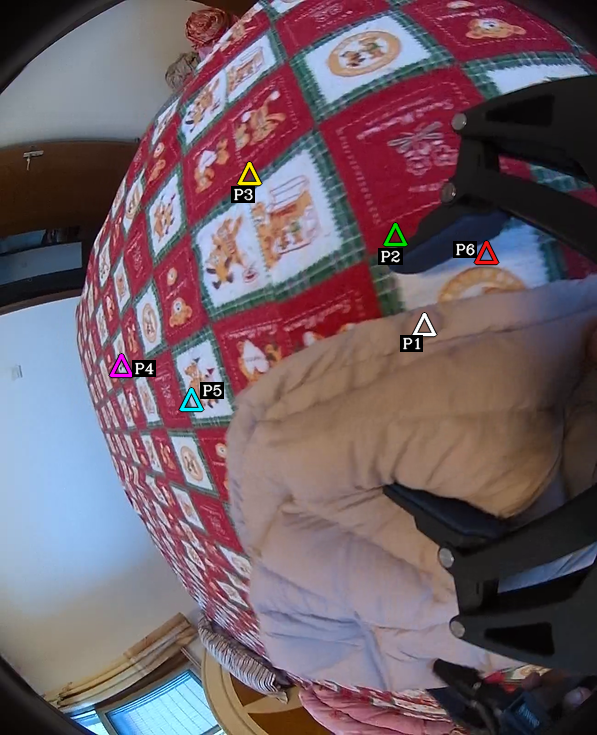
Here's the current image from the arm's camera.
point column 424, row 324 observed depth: 10.6 centimetres
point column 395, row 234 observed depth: 12.6 centimetres
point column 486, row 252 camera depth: 10.3 centimetres
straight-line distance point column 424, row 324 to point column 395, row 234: 5.5 centimetres
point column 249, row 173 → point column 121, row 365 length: 44.1 centimetres
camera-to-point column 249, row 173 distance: 16.3 centimetres
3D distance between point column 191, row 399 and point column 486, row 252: 29.8 centimetres
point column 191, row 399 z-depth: 29.2 centimetres
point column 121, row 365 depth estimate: 44.4 centimetres
